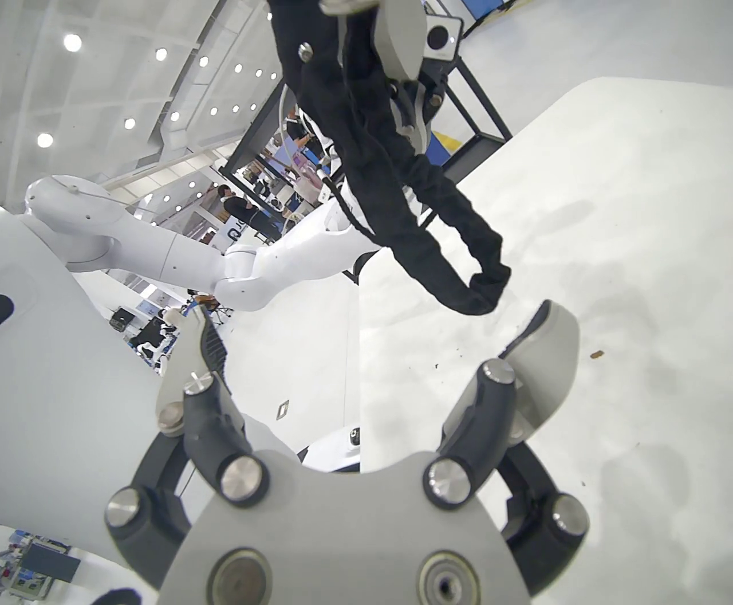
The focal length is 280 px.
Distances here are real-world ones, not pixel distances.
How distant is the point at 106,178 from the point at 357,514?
259.16 inches

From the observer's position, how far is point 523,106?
2040 millimetres

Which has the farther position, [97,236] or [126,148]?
[126,148]

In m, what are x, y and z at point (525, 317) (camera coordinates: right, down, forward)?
(0.195, 0.029, 0.300)

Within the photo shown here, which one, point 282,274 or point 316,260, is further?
point 282,274

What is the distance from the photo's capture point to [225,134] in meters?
5.908

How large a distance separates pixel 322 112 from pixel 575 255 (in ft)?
1.042

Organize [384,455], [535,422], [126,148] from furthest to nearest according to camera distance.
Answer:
[126,148] > [384,455] > [535,422]

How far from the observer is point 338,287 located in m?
2.679

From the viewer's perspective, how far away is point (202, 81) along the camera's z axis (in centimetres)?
490.1

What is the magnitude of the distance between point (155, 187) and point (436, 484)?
265.56 inches

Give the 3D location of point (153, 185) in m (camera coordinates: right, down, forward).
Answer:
(-3.826, -2.051, 5.188)

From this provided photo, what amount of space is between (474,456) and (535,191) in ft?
1.541

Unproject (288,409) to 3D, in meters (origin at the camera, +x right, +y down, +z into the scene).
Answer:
(-0.443, 0.807, 1.875)

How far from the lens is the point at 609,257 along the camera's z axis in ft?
0.867

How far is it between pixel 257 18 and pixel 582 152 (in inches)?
274.66

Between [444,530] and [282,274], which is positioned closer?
[444,530]

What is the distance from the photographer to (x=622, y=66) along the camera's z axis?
1400mm

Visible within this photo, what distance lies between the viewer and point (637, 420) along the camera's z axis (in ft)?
0.590

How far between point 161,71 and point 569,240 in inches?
235.70

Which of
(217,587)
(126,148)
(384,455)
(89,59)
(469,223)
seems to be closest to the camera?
(217,587)

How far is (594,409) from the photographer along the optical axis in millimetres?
205

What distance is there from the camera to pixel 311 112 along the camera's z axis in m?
0.140
